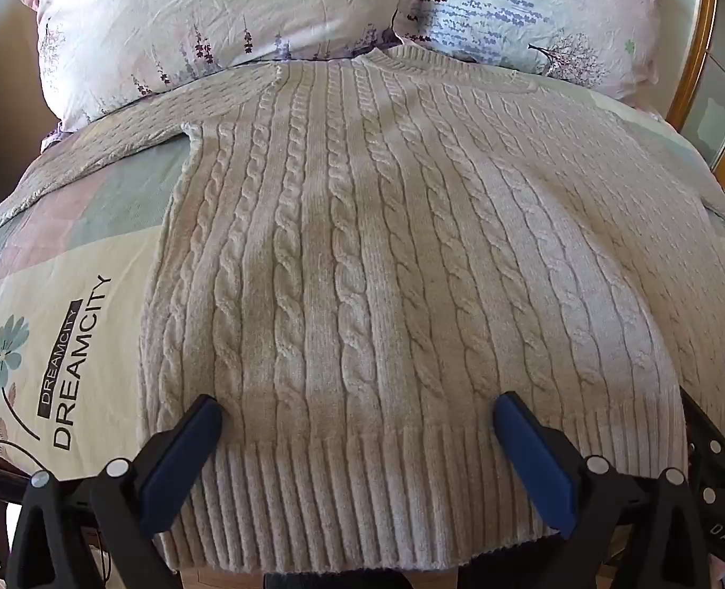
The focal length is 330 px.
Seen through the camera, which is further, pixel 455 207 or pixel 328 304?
pixel 455 207

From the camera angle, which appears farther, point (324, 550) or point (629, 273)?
point (629, 273)

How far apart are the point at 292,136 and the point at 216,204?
0.074 m

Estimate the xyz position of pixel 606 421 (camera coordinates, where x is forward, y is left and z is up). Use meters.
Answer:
(0.095, -0.097, -0.049)

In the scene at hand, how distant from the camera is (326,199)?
15.6 centimetres

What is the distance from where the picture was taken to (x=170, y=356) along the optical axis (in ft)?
0.364

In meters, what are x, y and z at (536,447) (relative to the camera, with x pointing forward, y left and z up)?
(0.075, -0.049, -0.042)

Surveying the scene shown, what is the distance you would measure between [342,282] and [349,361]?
3.3 cm

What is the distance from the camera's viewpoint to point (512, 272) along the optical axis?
0.437 feet

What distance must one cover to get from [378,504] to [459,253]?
0.106 metres

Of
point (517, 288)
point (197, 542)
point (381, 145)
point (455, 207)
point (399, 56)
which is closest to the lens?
point (197, 542)

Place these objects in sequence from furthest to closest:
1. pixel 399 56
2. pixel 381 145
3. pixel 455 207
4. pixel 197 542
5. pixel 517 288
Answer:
pixel 399 56 → pixel 381 145 → pixel 455 207 → pixel 517 288 → pixel 197 542

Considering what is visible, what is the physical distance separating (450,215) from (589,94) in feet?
1.202

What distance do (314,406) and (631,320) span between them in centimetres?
14.2

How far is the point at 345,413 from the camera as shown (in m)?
0.105

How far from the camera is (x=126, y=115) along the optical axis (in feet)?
0.926

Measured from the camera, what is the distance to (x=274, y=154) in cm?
18.5

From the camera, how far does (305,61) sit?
29.8cm

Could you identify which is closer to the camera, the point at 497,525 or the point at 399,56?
the point at 497,525

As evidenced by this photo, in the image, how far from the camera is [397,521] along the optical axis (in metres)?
0.085

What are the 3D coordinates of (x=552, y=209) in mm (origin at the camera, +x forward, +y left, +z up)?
(151, -103, 47)

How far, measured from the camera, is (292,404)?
0.106 meters

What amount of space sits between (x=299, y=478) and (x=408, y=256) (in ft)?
0.320
